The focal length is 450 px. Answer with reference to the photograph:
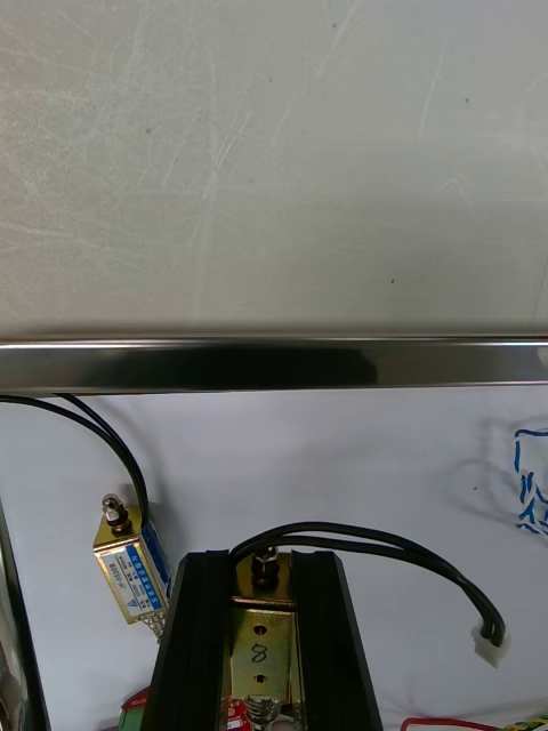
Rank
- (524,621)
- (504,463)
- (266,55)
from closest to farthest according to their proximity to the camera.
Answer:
(266,55)
(504,463)
(524,621)

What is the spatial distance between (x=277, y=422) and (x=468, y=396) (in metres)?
0.059

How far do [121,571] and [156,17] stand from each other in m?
0.138

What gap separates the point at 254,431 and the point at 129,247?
61 millimetres

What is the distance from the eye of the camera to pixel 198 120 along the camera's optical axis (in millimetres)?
106

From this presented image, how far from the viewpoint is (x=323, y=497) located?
14.2cm

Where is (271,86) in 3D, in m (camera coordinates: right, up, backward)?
(0.002, 0.064, -0.105)

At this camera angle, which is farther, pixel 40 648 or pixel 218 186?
pixel 40 648

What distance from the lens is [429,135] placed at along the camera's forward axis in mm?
113

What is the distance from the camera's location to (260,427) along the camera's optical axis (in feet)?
0.432

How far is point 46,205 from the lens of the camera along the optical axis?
10.8 centimetres

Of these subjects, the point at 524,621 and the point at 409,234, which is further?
the point at 524,621

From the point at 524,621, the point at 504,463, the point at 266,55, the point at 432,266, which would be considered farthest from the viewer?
the point at 524,621

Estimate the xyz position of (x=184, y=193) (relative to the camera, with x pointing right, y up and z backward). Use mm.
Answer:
(-19, 40, -111)

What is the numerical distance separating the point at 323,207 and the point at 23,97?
0.244 feet

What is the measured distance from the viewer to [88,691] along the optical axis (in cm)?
15.7

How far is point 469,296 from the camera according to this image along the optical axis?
12.8 centimetres

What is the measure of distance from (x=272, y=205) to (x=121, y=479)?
0.088 metres

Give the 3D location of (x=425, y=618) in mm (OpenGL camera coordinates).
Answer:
(60, -97, -164)

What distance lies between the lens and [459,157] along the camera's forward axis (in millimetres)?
115

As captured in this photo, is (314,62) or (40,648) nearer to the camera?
(314,62)

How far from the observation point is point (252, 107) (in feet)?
0.349

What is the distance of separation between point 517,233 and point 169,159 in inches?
3.77
